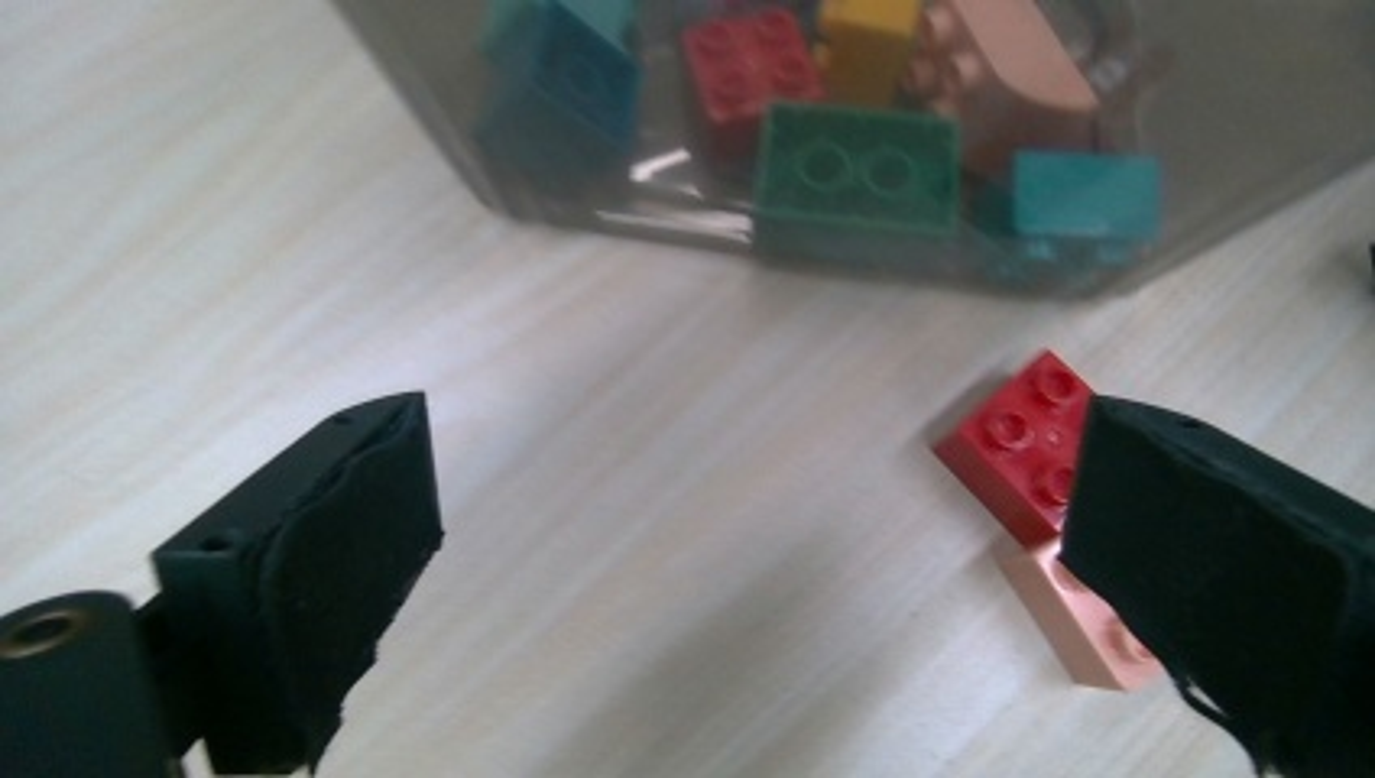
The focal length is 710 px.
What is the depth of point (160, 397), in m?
0.186
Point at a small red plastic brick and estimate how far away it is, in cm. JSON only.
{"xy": [1010, 452], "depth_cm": 15.8}
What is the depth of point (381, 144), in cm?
21.0
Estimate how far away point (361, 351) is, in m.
0.189
